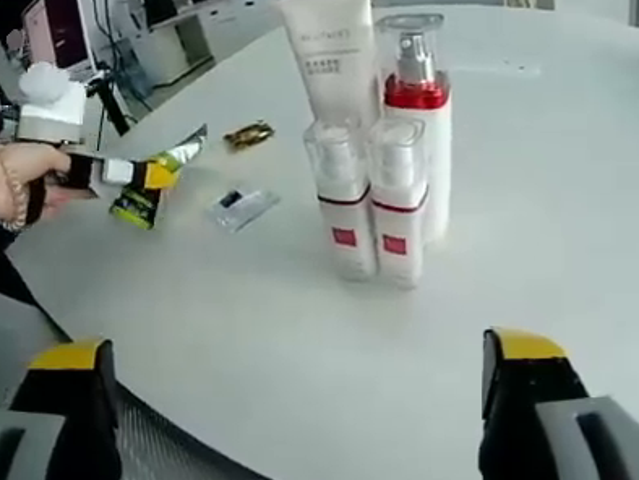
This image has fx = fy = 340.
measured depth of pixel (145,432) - 195 mm
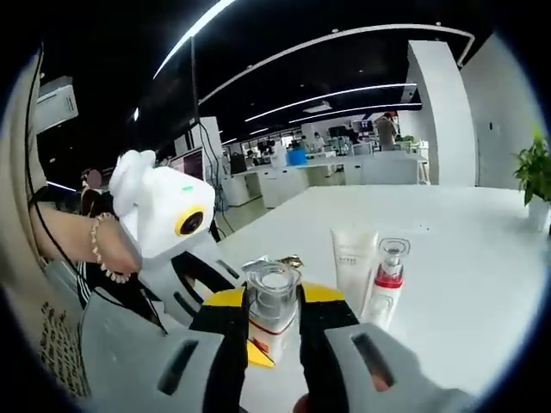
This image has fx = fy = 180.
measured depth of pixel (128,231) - 96 mm
